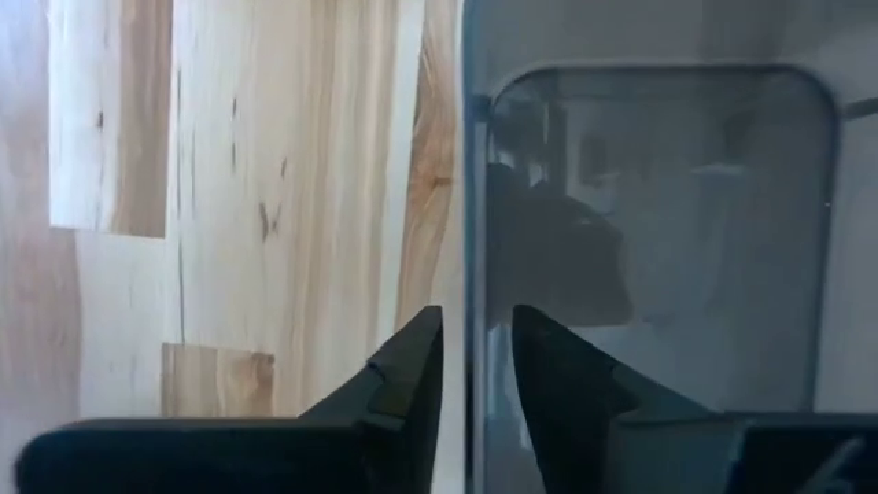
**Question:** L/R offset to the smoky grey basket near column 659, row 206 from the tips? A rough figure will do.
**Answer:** 70mm to the right

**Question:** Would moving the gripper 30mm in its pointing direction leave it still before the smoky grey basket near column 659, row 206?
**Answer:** Yes

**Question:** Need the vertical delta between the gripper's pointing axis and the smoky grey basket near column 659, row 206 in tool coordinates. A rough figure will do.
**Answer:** 15mm up

